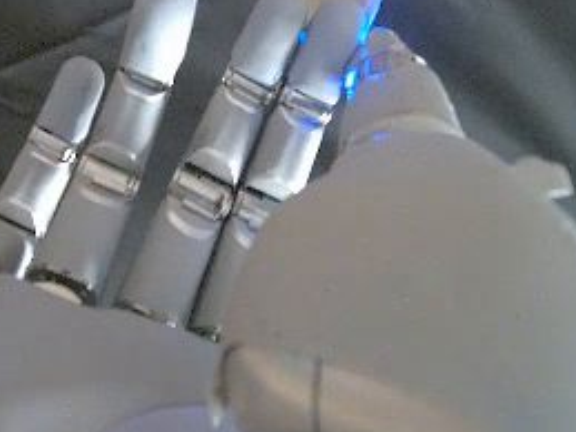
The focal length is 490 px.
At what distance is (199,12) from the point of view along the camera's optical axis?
44.3cm

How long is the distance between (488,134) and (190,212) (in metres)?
0.543

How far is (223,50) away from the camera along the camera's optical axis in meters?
0.455

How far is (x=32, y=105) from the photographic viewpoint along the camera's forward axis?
1.203ft

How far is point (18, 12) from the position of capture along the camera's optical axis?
364 millimetres

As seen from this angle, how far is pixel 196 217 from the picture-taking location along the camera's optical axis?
0.120 m

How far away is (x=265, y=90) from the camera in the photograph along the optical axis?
12.7 centimetres

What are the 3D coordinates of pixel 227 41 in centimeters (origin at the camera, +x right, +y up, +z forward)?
(-5.9, 15.2, 45.7)

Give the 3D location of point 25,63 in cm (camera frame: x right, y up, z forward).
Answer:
(-21.4, 11.5, 36.5)

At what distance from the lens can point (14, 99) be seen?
0.360 meters

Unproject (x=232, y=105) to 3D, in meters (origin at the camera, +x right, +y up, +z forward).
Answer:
(-0.015, 0.026, 0.125)

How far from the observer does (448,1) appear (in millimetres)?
570

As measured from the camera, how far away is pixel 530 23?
62.2cm
